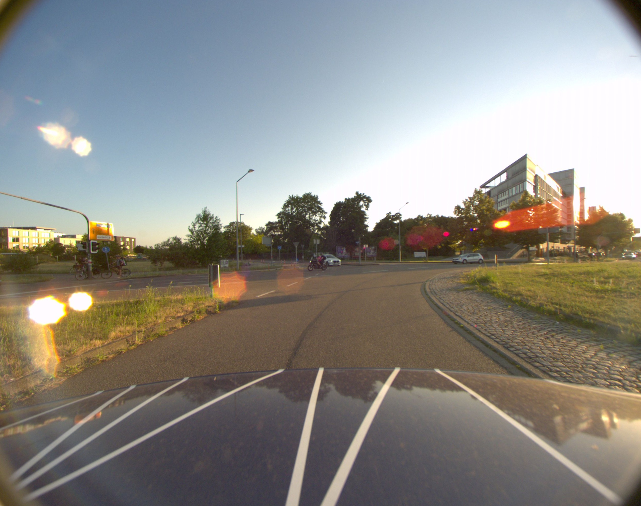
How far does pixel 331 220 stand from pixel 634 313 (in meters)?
52.9

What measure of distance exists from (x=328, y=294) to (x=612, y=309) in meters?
7.46

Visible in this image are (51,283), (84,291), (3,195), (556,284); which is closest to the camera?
(556,284)

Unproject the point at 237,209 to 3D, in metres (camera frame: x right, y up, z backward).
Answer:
(-8.96, 4.92, -23.95)

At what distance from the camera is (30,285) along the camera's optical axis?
16.3 m

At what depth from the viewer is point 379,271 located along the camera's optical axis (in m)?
19.8

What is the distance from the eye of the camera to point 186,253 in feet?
88.2

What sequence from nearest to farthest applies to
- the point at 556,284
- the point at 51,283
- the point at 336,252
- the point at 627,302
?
1. the point at 627,302
2. the point at 556,284
3. the point at 51,283
4. the point at 336,252

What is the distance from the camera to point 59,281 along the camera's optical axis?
60.0ft

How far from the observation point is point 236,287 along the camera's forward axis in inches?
457

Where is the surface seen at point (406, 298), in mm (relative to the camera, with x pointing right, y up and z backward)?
(3006, -1523, -7974)

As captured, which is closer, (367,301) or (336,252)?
(367,301)

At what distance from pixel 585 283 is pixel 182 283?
2013cm

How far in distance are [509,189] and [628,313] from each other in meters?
88.6

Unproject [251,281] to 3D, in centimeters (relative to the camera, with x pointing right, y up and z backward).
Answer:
(-466, -169, -1484)

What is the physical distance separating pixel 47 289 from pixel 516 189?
95.6 m

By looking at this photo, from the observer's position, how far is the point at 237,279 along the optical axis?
16.6 m

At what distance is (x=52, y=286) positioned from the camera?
584 inches

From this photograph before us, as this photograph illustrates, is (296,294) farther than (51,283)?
No

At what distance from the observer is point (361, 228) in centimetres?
4798

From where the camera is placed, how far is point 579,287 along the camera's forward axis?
782cm

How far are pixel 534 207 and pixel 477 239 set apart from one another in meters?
10.2

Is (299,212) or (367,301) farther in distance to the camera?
(299,212)
